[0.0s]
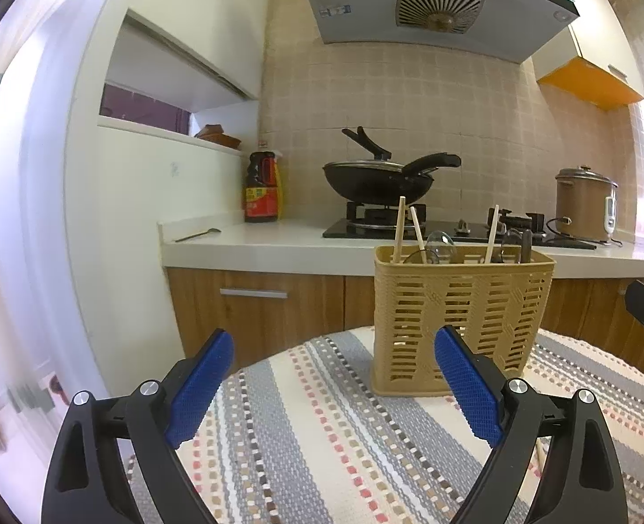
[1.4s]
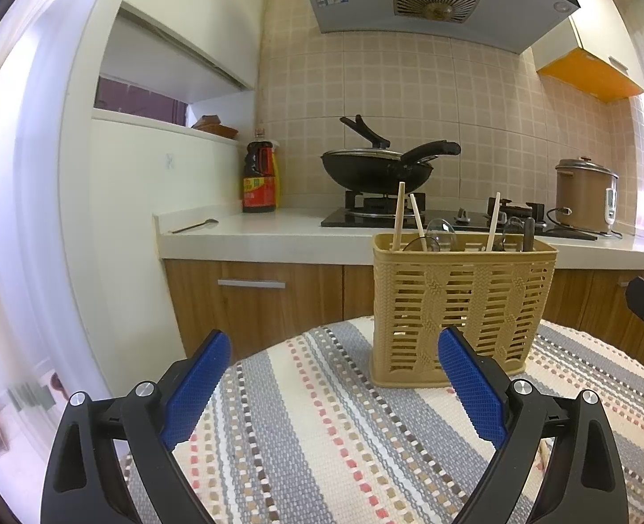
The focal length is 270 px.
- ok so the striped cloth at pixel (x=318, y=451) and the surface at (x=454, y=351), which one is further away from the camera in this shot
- the striped cloth at pixel (x=318, y=451)
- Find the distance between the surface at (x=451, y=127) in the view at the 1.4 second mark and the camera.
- approx. 869 millimeters
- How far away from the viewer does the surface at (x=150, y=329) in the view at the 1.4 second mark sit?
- approx. 486 millimeters
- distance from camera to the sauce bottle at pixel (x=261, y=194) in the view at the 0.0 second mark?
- approx. 870 millimeters
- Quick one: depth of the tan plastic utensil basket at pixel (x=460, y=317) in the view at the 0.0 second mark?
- approx. 218 millimeters
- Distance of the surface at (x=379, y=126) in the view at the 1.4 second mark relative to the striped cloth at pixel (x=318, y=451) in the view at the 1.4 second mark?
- approx. 1010 millimeters
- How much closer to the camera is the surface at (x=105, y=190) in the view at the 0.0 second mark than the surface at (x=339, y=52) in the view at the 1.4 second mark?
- 496 millimeters
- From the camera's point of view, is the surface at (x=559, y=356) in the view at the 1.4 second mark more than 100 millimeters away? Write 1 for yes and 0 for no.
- 1
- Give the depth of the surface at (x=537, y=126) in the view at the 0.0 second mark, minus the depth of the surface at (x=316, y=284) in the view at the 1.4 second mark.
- 298 millimeters
